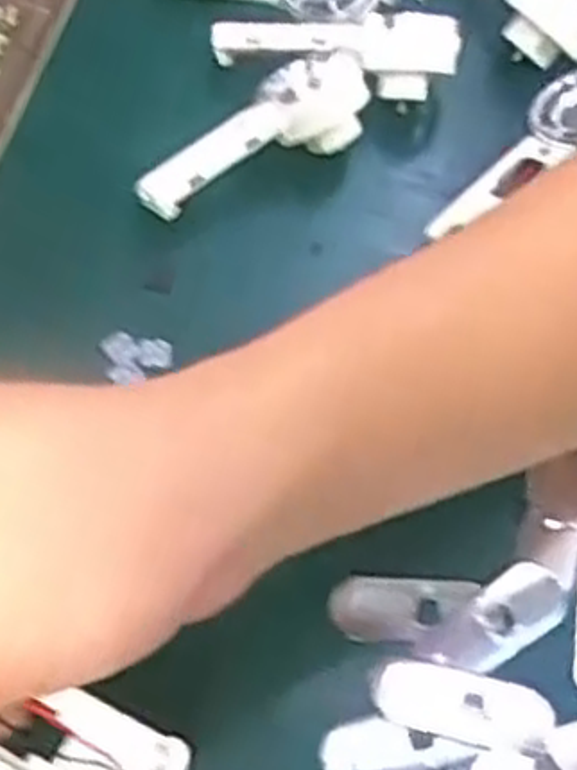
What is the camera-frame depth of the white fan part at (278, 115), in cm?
43.9
